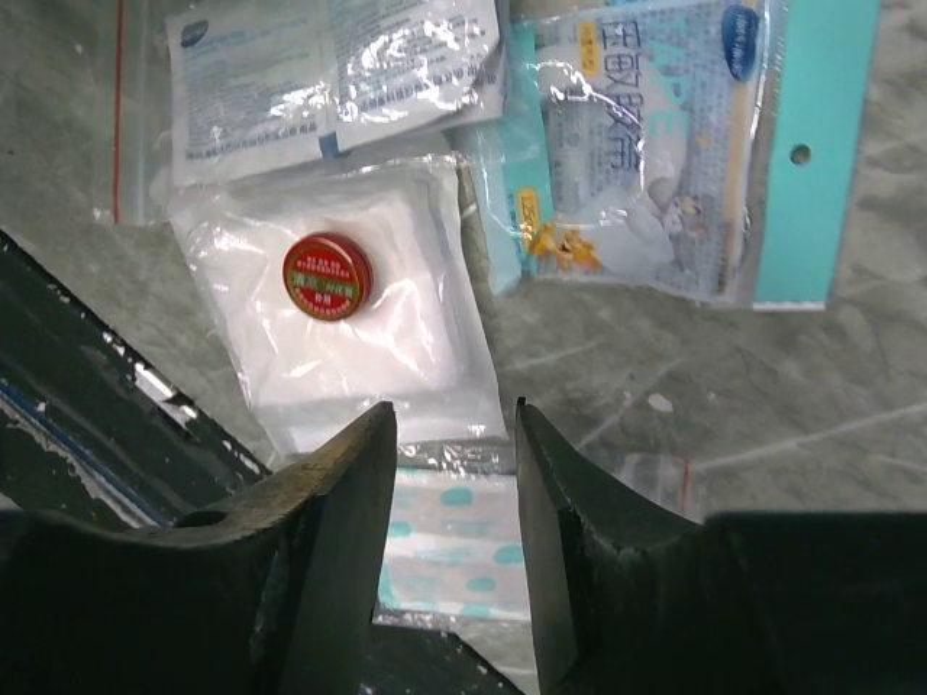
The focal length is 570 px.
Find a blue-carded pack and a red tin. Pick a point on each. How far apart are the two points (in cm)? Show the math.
Blue-carded pack: pixel (681, 144), depth ~ 13.7 cm
Red tin: pixel (332, 275), depth ~ 15.9 cm
Offset in the image plane ~ 9.4 cm
Depth offset = 15.9 - 13.7 = 2.2 cm
Straight-line distance = sqrt(offset in the image plane**2 + depth offset**2) = sqrt(9.4**2 + 2.2**2) = 9.7 cm
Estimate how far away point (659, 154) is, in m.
0.14
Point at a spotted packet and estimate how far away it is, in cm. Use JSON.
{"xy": [449, 559], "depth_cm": 21.7}
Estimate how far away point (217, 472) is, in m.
0.23
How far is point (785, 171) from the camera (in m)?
0.14
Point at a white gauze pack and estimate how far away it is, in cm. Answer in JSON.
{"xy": [362, 362], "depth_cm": 17.4}
